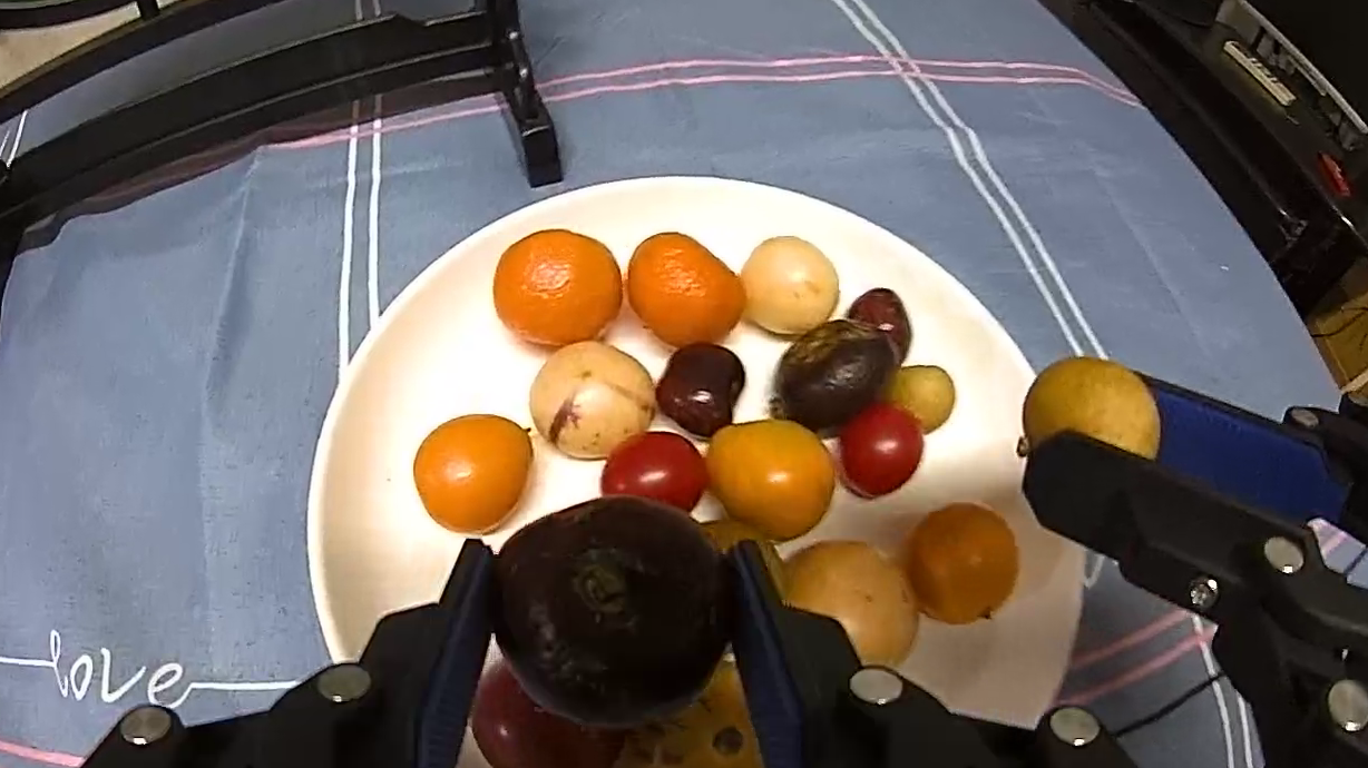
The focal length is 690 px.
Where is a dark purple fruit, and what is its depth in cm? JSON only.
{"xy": [703, 380], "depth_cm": 22.2}
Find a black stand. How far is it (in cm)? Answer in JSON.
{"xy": [171, 128], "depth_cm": 28.9}
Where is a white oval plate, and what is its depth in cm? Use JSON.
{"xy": [437, 360], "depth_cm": 23.4}
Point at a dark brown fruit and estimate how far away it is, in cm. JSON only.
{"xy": [832, 374], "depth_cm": 21.1}
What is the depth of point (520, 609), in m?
0.107
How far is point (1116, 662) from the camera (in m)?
0.185
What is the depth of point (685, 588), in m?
0.107
